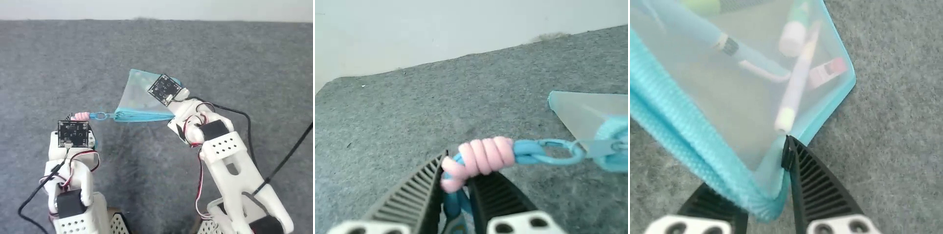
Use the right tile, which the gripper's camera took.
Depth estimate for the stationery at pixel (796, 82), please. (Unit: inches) 7.2
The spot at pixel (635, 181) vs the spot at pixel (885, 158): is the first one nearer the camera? Yes
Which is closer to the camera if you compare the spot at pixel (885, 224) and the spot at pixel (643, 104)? spot at pixel (643, 104)
